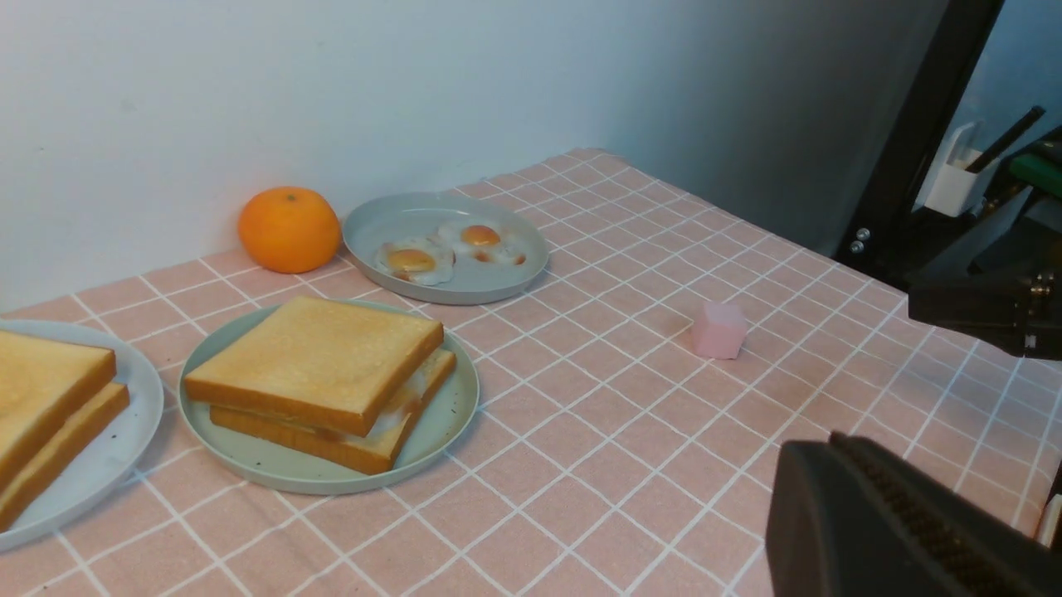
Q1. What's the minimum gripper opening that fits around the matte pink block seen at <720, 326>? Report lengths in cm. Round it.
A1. I'd say 5 cm.

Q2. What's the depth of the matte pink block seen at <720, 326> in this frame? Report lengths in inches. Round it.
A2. 26 in from the camera.

